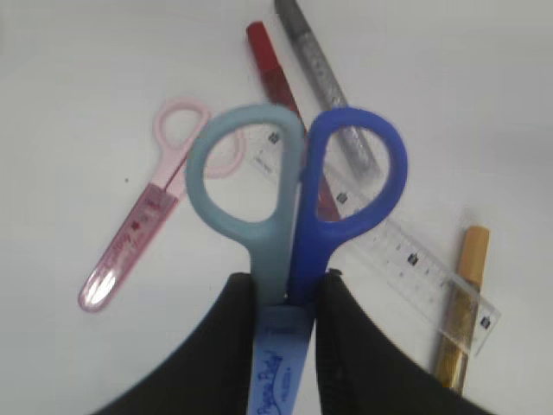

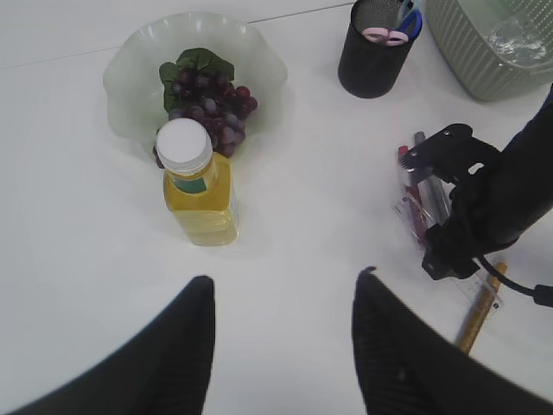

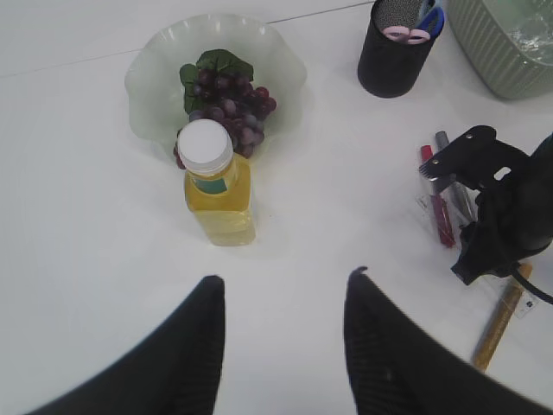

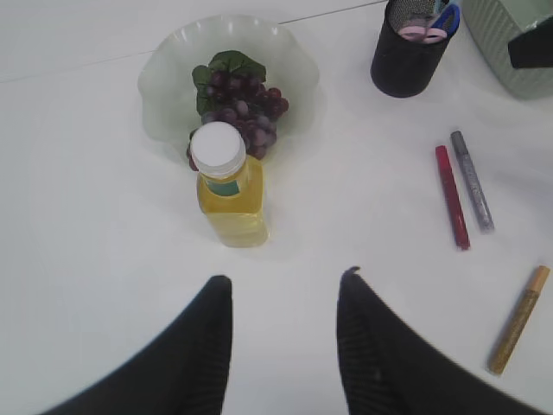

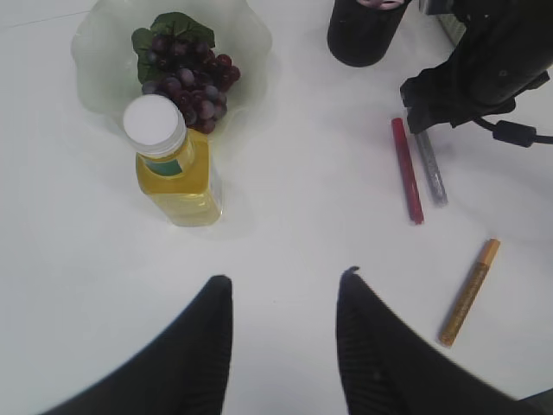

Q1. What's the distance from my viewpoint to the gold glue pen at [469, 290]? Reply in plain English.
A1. Relative to the camera, the gold glue pen at [469, 290] sits at a depth of 451 mm.

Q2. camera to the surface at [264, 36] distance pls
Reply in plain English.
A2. Relative to the camera, the surface at [264, 36] sits at a depth of 484 mm.

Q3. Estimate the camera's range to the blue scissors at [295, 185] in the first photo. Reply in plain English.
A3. The camera sees the blue scissors at [295, 185] in the first photo at a depth of 103 mm.

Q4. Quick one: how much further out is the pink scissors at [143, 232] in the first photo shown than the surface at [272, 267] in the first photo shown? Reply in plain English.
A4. The pink scissors at [143, 232] in the first photo shown sits deeper in the scene than the surface at [272, 267] in the first photo shown, by 111 mm.

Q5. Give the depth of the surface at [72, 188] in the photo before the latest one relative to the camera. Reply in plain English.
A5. The surface at [72, 188] in the photo before the latest one has a depth from the camera of 532 mm.

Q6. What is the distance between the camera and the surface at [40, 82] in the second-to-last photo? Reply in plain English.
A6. The estimated depth of the surface at [40, 82] in the second-to-last photo from the camera is 591 mm.

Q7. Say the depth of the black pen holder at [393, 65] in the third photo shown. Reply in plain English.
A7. The depth of the black pen holder at [393, 65] in the third photo shown is 505 mm.

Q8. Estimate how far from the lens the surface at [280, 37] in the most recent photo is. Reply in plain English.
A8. The distance from the camera to the surface at [280, 37] in the most recent photo is 545 mm.

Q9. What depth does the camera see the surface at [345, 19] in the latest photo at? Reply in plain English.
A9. The scene depth at the surface at [345, 19] in the latest photo is 474 mm.

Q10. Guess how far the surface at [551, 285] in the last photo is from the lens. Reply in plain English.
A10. The distance between the lens and the surface at [551, 285] in the last photo is 465 mm.

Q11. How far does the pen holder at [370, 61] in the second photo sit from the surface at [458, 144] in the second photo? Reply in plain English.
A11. A string stretched from the surface at [458, 144] in the second photo to the pen holder at [370, 61] in the second photo would measure 187 mm.

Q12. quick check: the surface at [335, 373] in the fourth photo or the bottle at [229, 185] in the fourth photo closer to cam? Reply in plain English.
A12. In the depth comparison of the surface at [335, 373] in the fourth photo and the bottle at [229, 185] in the fourth photo, the closer one is the bottle at [229, 185] in the fourth photo.

